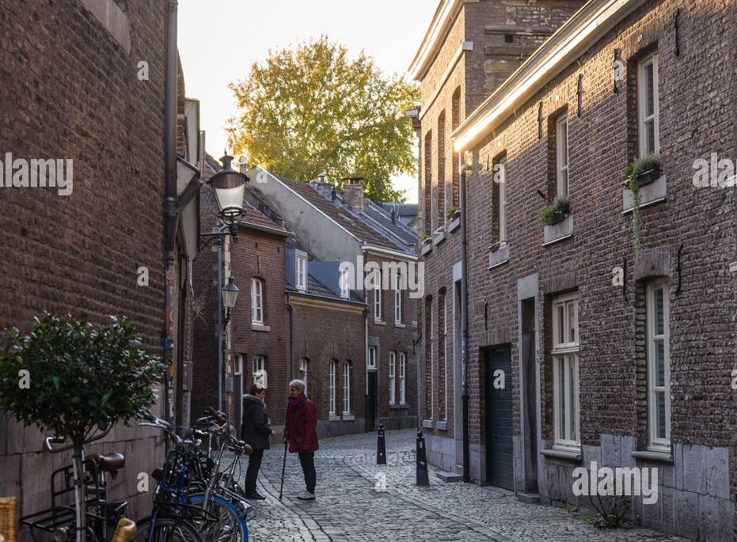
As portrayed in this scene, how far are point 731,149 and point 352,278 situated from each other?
116ft

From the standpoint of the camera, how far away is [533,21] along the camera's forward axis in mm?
23411

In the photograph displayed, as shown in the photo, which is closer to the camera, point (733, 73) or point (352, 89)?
point (733, 73)

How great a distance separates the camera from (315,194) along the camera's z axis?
1876 inches

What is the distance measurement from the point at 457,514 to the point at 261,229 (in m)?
23.8

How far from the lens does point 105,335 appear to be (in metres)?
7.73

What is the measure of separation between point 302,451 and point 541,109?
604 centimetres

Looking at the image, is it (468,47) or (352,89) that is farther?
(352,89)

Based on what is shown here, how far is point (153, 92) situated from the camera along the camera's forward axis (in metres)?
12.5

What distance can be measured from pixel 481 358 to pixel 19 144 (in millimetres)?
14001

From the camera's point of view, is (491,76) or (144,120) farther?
(491,76)

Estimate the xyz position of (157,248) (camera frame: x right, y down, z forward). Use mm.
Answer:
(-2152, -233, 12586)

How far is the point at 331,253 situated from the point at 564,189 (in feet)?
98.1

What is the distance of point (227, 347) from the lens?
33.6 metres

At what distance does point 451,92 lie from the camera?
24.9 m

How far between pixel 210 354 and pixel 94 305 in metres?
25.8

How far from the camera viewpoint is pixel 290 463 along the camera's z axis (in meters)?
27.4

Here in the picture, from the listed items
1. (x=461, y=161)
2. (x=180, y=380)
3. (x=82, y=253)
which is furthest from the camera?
(x=461, y=161)

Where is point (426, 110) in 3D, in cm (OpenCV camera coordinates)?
(135, -374, 2887)

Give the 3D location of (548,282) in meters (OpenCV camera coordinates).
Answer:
(2.54, 0.17, 17.34)

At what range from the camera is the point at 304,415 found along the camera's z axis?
1796 cm

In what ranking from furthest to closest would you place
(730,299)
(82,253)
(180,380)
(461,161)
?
(461,161) → (180,380) → (730,299) → (82,253)

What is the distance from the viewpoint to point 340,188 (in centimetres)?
5047
